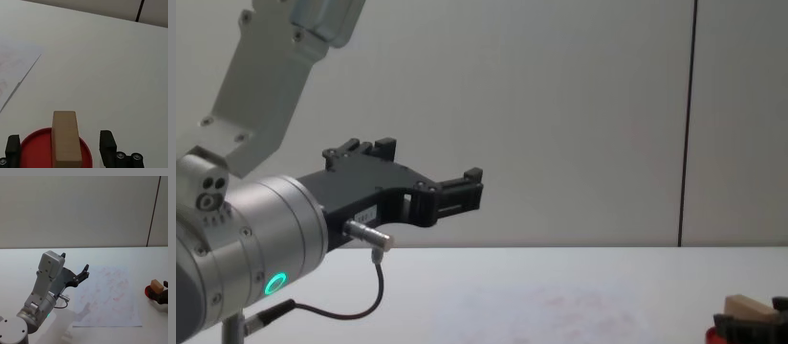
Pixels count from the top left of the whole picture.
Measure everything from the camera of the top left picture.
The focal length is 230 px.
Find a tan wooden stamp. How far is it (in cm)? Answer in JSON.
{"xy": [65, 143], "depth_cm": 17.5}
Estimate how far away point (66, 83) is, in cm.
27.8
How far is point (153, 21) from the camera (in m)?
0.384
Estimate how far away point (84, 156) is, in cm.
20.3
